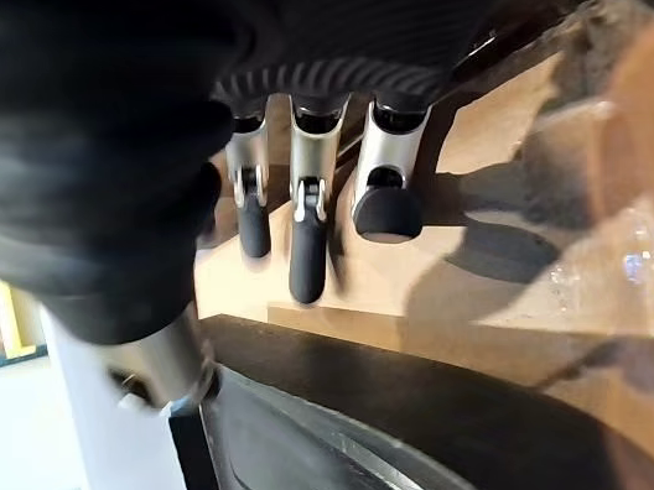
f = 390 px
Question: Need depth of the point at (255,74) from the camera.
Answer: 7.6 centimeters.

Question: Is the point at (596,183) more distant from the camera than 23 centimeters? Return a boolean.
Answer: False

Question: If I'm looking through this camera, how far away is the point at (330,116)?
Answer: 13.3 centimeters.

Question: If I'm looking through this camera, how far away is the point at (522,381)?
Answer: 13.8 centimeters.

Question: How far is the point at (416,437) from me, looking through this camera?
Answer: 10.3 centimeters.

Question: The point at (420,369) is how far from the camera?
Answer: 14.1 centimeters.

